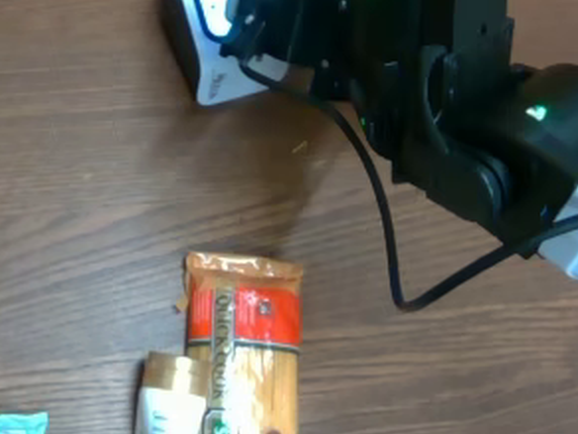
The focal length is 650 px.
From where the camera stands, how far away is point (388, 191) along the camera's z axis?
0.61 meters

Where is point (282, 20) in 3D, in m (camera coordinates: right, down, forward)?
(-0.006, -0.124, 0.419)

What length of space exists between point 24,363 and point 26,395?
0.02m

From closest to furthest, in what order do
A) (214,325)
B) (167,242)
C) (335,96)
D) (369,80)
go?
(369,80)
(335,96)
(214,325)
(167,242)

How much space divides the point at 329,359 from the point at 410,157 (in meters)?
0.23

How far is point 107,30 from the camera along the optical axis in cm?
57.9

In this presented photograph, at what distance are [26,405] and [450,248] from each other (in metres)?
0.39

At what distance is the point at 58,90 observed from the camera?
0.54m

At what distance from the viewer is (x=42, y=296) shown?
0.48 m

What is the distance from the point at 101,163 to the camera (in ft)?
1.74

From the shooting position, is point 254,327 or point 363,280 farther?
point 363,280

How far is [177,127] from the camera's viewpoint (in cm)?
56.7

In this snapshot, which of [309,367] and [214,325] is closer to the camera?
[214,325]

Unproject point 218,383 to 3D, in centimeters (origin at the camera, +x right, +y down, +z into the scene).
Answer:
(-5.3, 12.4, 47.3)

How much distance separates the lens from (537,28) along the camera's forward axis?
29.56 inches

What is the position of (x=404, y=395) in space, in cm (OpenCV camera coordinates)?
(9.3, 14.8, 54.9)

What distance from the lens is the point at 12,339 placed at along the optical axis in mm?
458

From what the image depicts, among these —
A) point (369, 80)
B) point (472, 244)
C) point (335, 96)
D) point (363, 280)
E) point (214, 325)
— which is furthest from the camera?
point (472, 244)

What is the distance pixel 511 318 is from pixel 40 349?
0.41 m

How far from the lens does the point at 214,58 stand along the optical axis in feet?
1.75

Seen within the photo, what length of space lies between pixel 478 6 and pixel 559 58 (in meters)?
0.47

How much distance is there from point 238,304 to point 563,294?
0.32 meters

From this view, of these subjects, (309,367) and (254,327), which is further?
(309,367)
